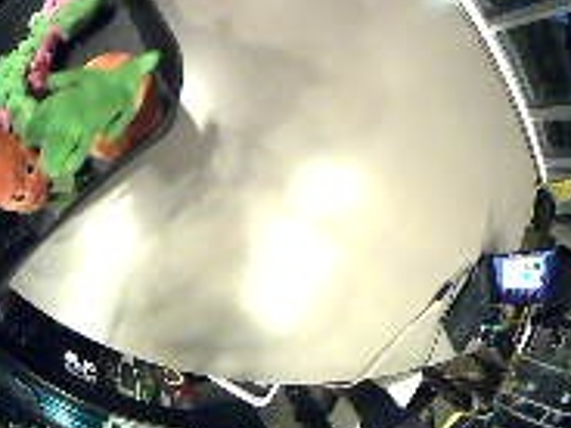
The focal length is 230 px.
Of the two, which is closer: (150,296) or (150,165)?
(150,165)

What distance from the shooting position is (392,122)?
13.53 inches

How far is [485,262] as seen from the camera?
22.34 inches

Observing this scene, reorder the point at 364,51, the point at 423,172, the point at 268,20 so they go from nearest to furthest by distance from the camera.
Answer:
the point at 268,20 → the point at 364,51 → the point at 423,172

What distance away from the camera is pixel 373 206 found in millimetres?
362

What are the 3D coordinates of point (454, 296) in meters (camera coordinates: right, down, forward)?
(0.462, 0.257, 0.550)

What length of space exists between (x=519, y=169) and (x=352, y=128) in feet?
3.004

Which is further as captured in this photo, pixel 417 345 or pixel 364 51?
pixel 417 345

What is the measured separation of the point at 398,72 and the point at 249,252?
1.261 feet

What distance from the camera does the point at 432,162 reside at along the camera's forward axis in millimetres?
402

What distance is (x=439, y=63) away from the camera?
366mm

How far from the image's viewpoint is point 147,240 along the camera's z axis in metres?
0.254

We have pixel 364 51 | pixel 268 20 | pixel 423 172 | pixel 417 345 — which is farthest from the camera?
pixel 417 345

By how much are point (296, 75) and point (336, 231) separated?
0.751 ft

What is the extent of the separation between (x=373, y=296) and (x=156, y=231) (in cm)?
36.6

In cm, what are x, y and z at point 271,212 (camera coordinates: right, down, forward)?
(-1.8, -0.2, 30.0)

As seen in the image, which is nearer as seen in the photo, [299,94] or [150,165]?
[150,165]

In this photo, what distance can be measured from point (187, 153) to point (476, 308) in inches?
36.38

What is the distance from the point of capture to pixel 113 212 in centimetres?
23.4

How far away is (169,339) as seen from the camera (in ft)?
0.945

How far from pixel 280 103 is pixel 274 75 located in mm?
37

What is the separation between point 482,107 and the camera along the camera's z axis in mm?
460

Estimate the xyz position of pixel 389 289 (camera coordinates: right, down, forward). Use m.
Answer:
(0.195, 0.154, 0.422)
